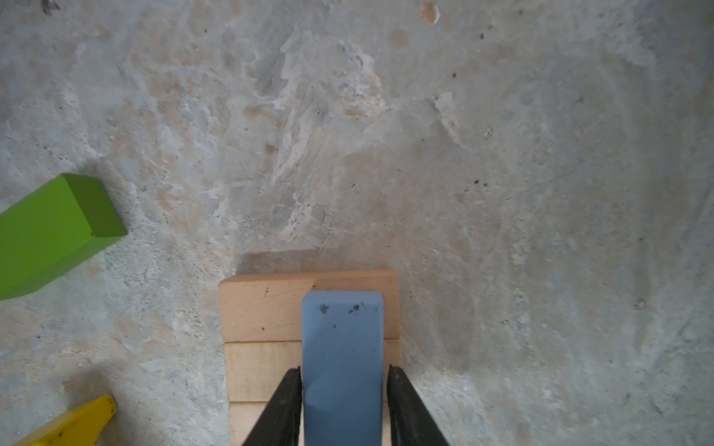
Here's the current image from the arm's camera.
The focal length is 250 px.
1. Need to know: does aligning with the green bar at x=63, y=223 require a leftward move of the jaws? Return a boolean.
true
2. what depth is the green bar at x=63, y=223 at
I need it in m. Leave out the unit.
0.108
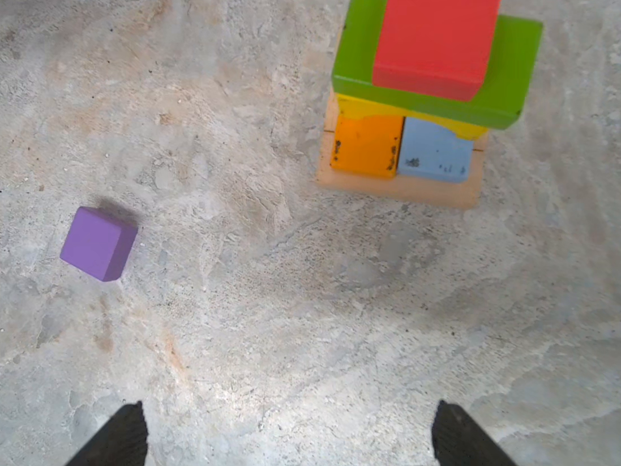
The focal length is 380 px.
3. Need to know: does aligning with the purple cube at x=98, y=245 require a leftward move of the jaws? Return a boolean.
true
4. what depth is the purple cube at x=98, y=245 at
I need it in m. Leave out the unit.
0.207
